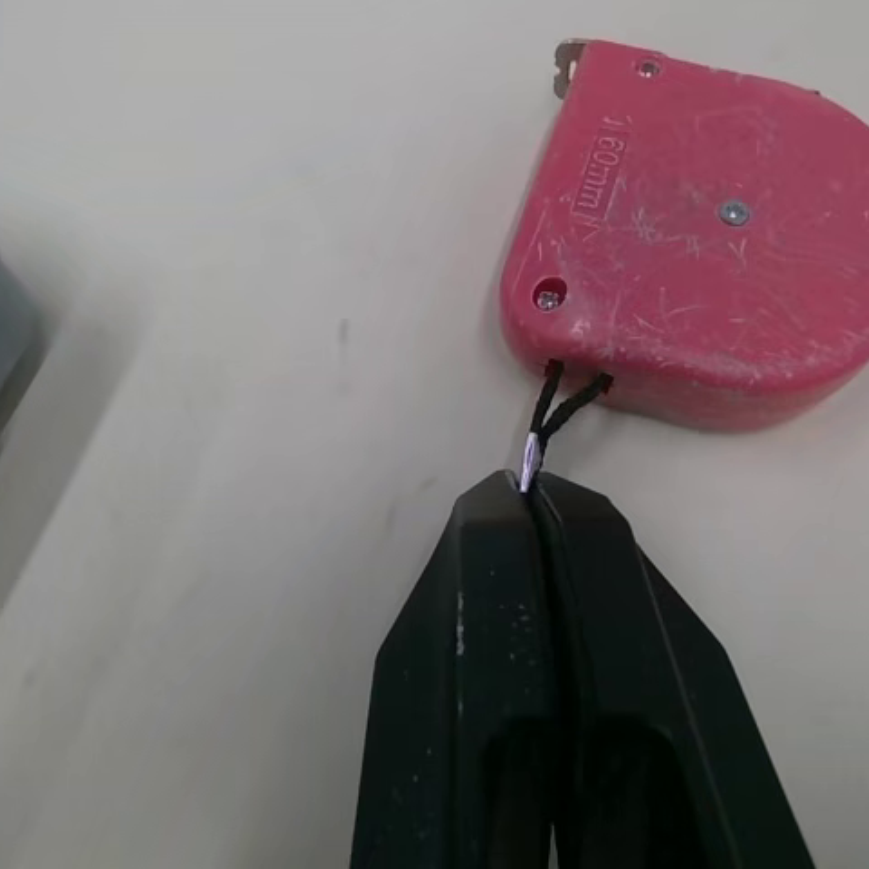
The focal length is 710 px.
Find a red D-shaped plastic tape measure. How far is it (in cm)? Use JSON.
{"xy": [712, 238], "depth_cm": 10.1}
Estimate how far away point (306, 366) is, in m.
0.114
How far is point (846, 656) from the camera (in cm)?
9.7
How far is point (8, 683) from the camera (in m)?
0.097
